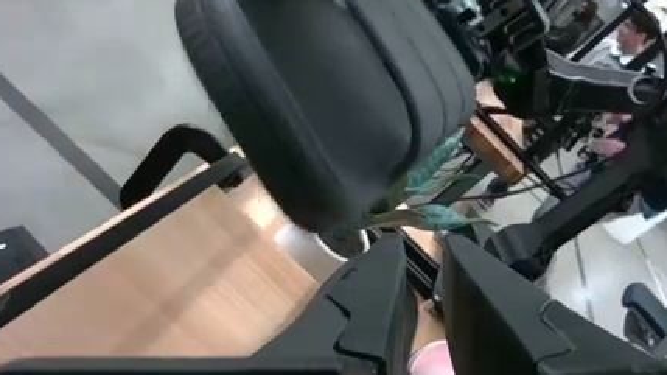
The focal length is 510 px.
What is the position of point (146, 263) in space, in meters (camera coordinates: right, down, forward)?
(-0.108, 0.044, 0.309)

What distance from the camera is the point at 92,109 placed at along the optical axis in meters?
1.818

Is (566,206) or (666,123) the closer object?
(666,123)

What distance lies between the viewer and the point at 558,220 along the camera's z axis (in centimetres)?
67.4

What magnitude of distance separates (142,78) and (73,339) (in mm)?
2019

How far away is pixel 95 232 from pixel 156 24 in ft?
7.949

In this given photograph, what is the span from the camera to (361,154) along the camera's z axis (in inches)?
6.48

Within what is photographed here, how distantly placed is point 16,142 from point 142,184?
114.6cm

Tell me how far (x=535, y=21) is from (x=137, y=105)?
1825 mm

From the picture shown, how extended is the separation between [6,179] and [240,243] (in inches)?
53.28

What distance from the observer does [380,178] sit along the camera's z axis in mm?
169

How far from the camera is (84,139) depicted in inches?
67.27

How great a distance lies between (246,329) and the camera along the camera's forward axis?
326mm

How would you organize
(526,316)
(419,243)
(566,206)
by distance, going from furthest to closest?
(419,243)
(566,206)
(526,316)

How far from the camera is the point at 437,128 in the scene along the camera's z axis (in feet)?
0.593

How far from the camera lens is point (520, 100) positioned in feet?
1.420

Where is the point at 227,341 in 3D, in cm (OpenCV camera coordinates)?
(-6.2, 9.2, 31.3)

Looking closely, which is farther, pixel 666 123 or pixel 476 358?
pixel 666 123

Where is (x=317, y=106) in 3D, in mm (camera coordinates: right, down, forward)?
(-4, -25, 158)

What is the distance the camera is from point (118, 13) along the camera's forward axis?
230.5 centimetres

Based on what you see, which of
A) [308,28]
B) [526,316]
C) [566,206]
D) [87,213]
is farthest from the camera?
[87,213]

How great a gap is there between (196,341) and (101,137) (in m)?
1.637

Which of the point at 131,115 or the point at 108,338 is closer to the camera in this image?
the point at 108,338
